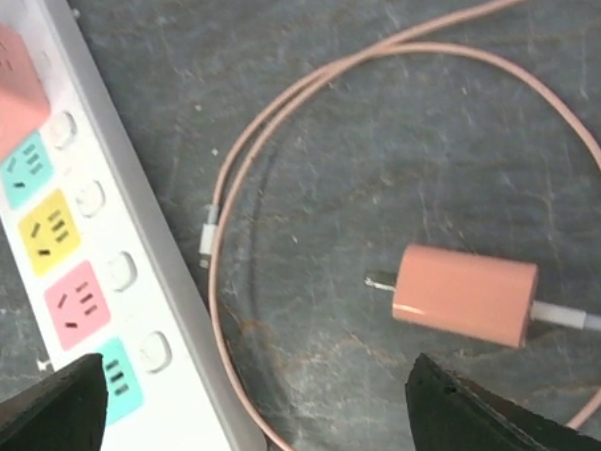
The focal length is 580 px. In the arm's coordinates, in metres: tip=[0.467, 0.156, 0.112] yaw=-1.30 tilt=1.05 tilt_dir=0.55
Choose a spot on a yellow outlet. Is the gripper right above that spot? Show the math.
Yellow outlet: pixel (48, 231)
Spot straight below the gripper: (364, 362)
Offset right in the picture ≈ -0.152 m
Offset up in the picture ≈ 0.065 m
Picture right, in the arm's axes = (cos(yaw), sin(yaw)) = (cos(-1.30), sin(-1.30)) = (0.267, -0.964)
Picture up, in the arm's axes = (-sin(yaw), cos(yaw)) = (0.964, 0.267)
Move = offset right × picture right + offset up × picture up = -0.152 × (0.267, -0.964) + 0.065 × (0.964, 0.267) = (0.022, 0.164) m
Target = tip + move = (0.467, 0.156) + (0.022, 0.164) = (0.489, 0.320) m
Distance to move = √(0.022² + 0.164²) = 0.165 m
Lined up (within 0.02 m)? 0.165 ≥ 0.02, so no
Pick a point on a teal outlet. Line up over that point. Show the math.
Teal outlet: pixel (24, 169)
Spot straight below the gripper: (364, 362)
Offset right in the picture ≈ -0.171 m
Offset up in the picture ≈ 0.099 m
Picture right, in the arm's axes = (cos(yaw), sin(yaw)) = (cos(-1.30), sin(-1.30)) = (0.267, -0.964)
Picture up, in the arm's axes = (-sin(yaw), cos(yaw)) = (0.964, 0.267)
Move = offset right × picture right + offset up × picture up = -0.171 × (0.267, -0.964) + 0.099 × (0.964, 0.267) = (0.050, 0.191) m
Target = tip + move = (0.467, 0.156) + (0.050, 0.191) = (0.517, 0.347) m
Distance to move = √(0.050² + 0.191²) = 0.197 m
Lined up already (within 0.02 m)? 0.197 ≥ 0.02, so no
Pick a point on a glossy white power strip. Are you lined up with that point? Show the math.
Glossy white power strip: pixel (185, 441)
Spot straight below the gripper: (364, 362)
Offset right in the picture ≈ -0.069 m
Offset up in the picture ≈ -0.033 m
Picture right, in the arm's axes = (cos(yaw), sin(yaw)) = (cos(-1.30), sin(-1.30)) = (0.267, -0.964)
Picture up, in the arm's axes = (-sin(yaw), cos(yaw)) = (0.964, 0.267)
Move = offset right × picture right + offset up × picture up = -0.069 × (0.267, -0.964) + (-0.033) × (0.964, 0.267) = (-0.050, 0.058) m
Target = tip + move = (0.467, 0.156) + (-0.050, 0.058) = (0.417, 0.214) m
Distance to move = √((-0.050)² + 0.058²) = 0.077 m
Lined up (within 0.02 m)? 0.077 ≥ 0.02, so no
